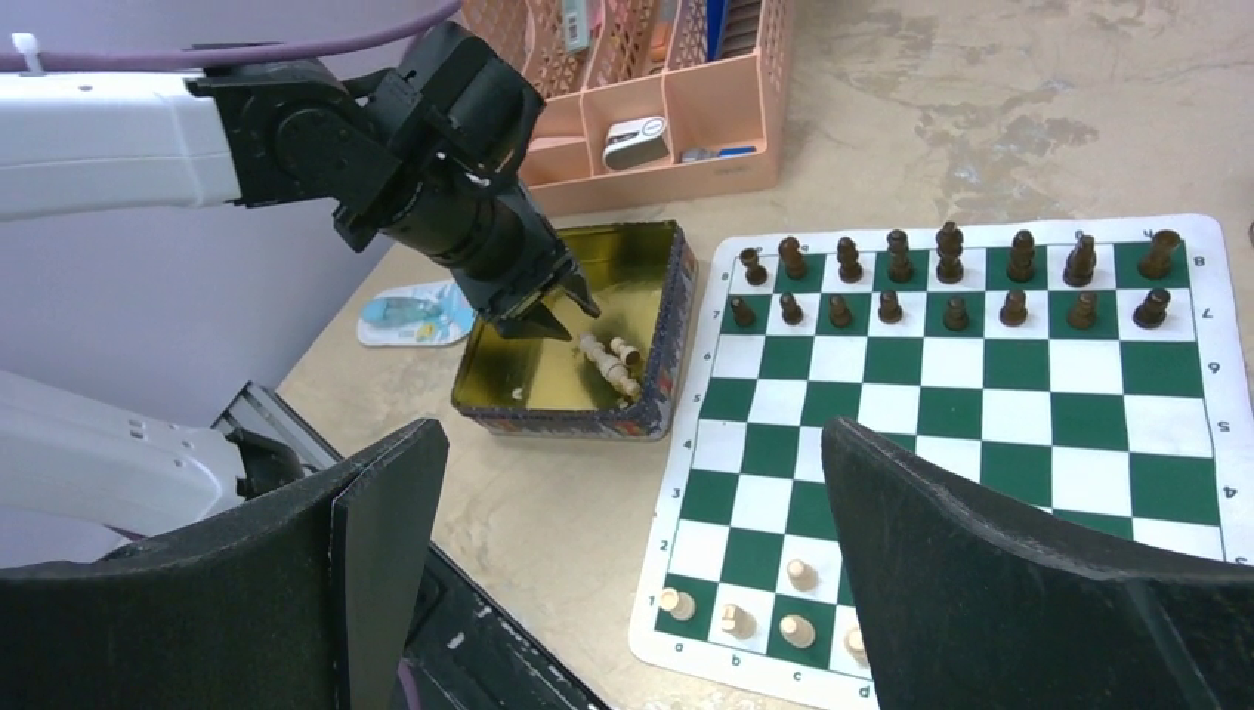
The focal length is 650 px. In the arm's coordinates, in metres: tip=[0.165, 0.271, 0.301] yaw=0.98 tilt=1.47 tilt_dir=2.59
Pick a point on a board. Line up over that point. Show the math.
Board: pixel (1095, 420)
Going straight down, the gripper lands at: (830, 637)
Gap right in the image ≈ 0.169 m
Gap up in the image ≈ 0.106 m
Image right, in the arm's axes = (cos(yaw), sin(yaw)) = (cos(0.98), sin(0.98)) = (0.557, 0.830)
Image up, in the arm's axes = (-sin(yaw), cos(yaw)) = (-0.830, 0.557)
Move = gap right · image right + gap up · image up = 0.169 · (0.557, 0.830) + 0.106 · (-0.830, 0.557) = (0.006, 0.199) m
Goal = tip + move = (0.165, 0.271) + (0.006, 0.199) = (0.171, 0.470) m
Distance to move = √(0.006² + 0.199²) = 0.199 m
Already lined up (within 0.02 m)? 0.199 ≥ 0.02, so no
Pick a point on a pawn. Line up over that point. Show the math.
Pawn: pixel (1151, 311)
Going straight down, the gripper lands at: (830, 637)
Gap right in the image ≈ 0.215 m
Gap up in the image ≈ 0.162 m
Image right, in the arm's axes = (cos(yaw), sin(yaw)) = (cos(0.98), sin(0.98)) = (0.557, 0.830)
Image up, in the arm's axes = (-sin(yaw), cos(yaw)) = (-0.830, 0.557)
Move = gap right · image right + gap up · image up = 0.215 · (0.557, 0.830) + 0.162 · (-0.830, 0.557) = (-0.015, 0.269) m
Goal = tip + move = (0.165, 0.271) + (-0.015, 0.269) = (0.150, 0.540) m
Distance to move = √((-0.015)² + 0.269²) = 0.269 m
Already lined up (within 0.02 m)? 0.269 ≥ 0.02, so no
